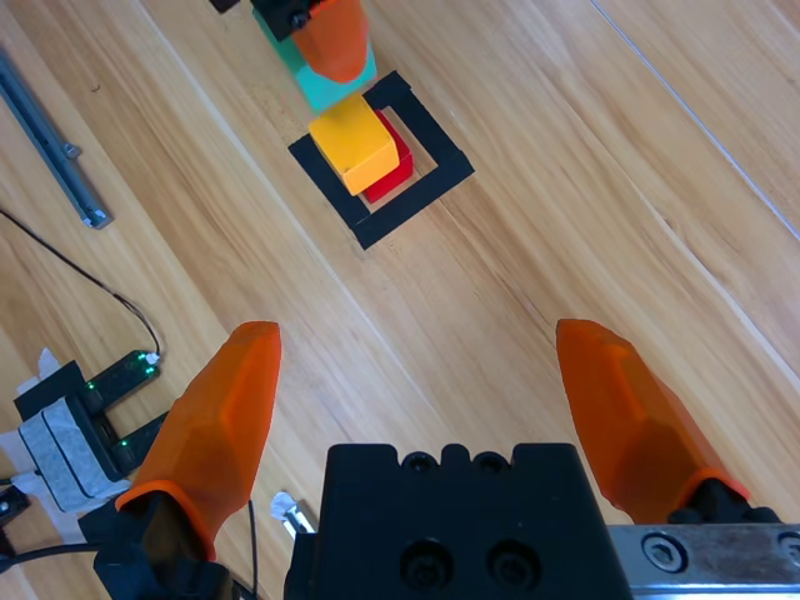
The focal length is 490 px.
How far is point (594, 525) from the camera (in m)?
0.07
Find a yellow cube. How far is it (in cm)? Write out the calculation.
Pixel: (348, 131)
Edges: (329, 161), (381, 125)
Size in pixels = √((381 − 329)² + (161 − 125)²) = 63 px
Actual size ≈ 3.8 cm
Depth = focal length × actual size / size in pixels = 490 × 3.8 / 63 = 29.6 cm
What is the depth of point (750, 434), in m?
0.34
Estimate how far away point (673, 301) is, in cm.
34.9
